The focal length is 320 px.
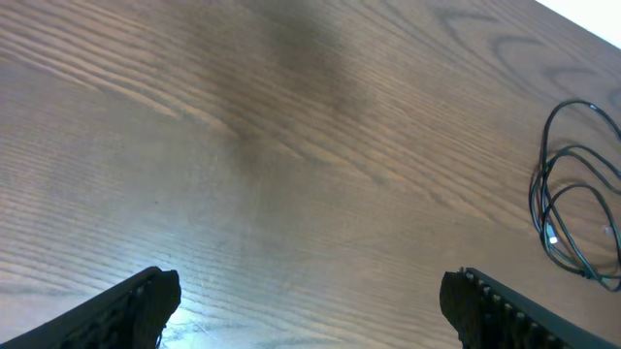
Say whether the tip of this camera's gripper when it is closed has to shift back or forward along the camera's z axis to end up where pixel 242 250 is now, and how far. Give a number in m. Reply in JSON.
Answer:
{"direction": "forward", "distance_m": 0.231}

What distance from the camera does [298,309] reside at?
337 mm

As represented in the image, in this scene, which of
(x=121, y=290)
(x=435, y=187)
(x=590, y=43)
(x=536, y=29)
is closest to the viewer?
(x=121, y=290)

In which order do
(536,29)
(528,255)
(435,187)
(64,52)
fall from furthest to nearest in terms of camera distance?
1. (536,29)
2. (528,255)
3. (435,187)
4. (64,52)

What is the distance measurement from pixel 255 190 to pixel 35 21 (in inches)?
10.20

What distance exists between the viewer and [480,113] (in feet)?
1.41

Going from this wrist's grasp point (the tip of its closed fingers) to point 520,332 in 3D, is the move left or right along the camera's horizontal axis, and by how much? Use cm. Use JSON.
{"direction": "right", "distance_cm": 4.6}

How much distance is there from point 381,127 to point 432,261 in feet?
0.58

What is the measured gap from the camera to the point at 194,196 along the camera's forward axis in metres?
0.32

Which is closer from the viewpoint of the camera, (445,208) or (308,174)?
(308,174)

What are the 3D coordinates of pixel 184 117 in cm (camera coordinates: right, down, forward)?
(-13.1, -5.8, 32.2)

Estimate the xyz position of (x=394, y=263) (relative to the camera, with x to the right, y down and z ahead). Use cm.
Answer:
(9.6, 10.5, 37.3)

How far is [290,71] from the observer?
1.174ft

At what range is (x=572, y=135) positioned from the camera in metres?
0.47

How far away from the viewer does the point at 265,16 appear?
1.165 ft

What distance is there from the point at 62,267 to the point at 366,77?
36.9cm

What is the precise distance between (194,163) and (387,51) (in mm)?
269

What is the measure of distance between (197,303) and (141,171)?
142mm

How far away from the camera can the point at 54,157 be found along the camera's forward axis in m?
0.29

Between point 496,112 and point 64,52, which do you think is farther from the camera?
point 496,112

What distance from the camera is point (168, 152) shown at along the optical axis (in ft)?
1.03

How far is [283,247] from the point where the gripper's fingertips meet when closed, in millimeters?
249

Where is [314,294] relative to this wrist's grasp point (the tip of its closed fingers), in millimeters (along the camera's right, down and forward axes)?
(3, 97, 248)

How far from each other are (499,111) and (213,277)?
1.397ft

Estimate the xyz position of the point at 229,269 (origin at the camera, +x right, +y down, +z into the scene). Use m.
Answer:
(-0.085, 0.097, 0.321)

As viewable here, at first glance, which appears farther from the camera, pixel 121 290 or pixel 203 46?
pixel 203 46

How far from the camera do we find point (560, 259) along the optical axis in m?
0.45
